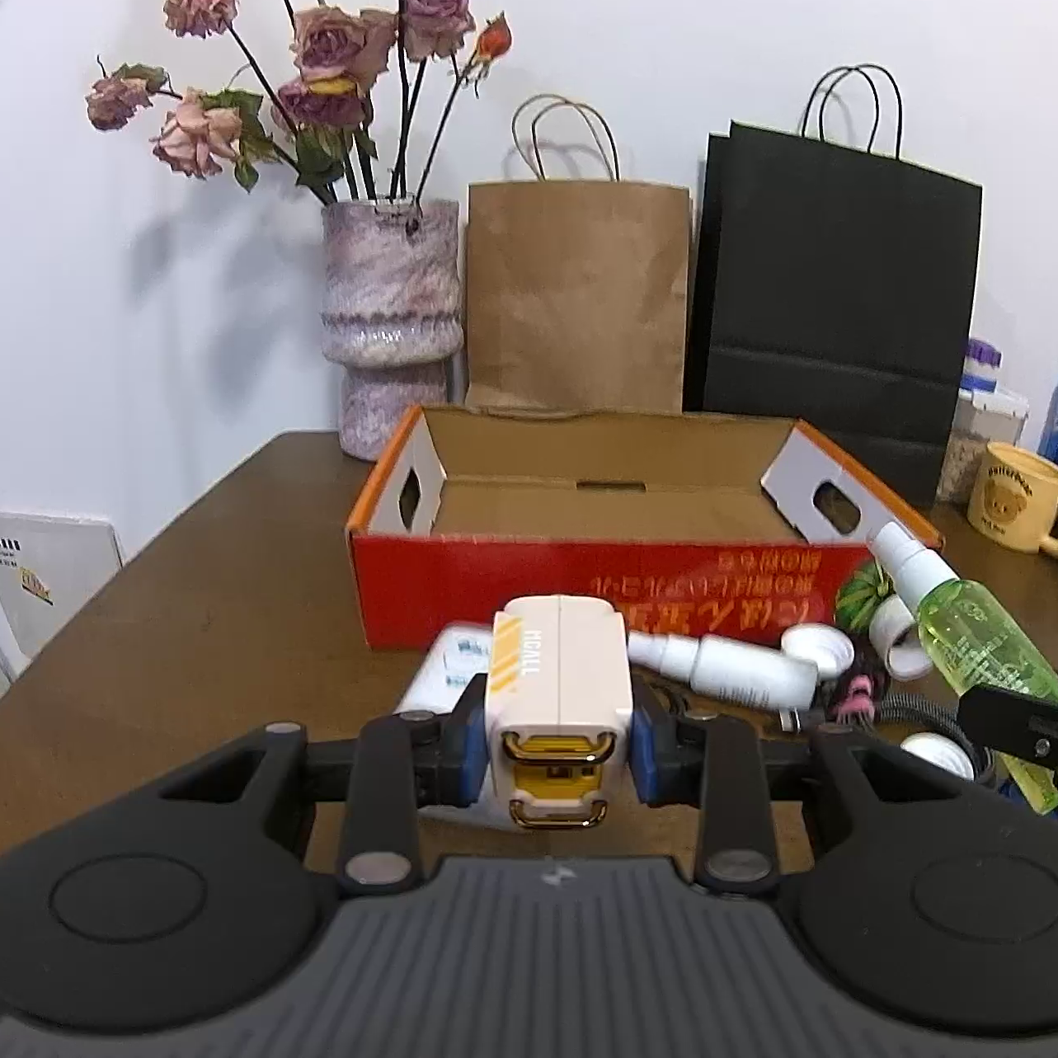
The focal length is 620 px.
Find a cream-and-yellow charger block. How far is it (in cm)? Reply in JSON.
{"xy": [559, 682], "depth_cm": 13.0}
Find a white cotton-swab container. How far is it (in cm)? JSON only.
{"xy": [439, 670], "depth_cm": 24.4}
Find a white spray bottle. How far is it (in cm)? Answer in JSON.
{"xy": [738, 665], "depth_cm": 28.1}
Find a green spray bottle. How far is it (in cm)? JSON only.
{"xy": [976, 637], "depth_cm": 16.5}
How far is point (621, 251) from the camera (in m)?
0.51
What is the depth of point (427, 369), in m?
0.54
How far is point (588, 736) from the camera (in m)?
0.12
